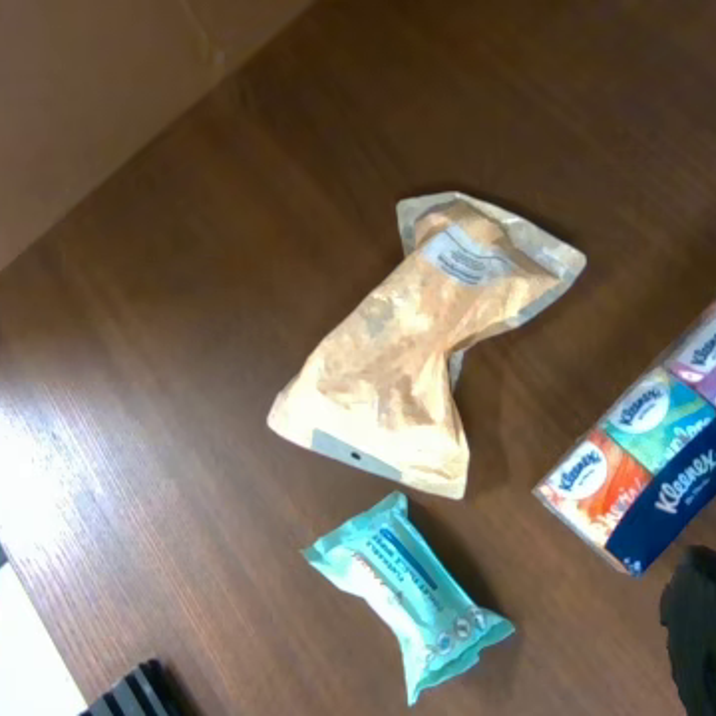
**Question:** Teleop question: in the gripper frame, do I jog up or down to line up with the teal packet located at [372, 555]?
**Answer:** down

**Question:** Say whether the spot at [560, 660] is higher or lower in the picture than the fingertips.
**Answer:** lower

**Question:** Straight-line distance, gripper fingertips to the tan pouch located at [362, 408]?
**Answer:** approx. 35.3 centimeters

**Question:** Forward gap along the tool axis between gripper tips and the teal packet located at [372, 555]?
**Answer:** approx. 24.1 centimeters

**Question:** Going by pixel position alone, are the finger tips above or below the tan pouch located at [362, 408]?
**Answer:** below

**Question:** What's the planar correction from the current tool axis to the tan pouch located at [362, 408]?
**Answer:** right by 0.6 centimeters, down by 15.5 centimeters

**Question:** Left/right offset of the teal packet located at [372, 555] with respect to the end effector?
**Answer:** right by 1.2 centimeters

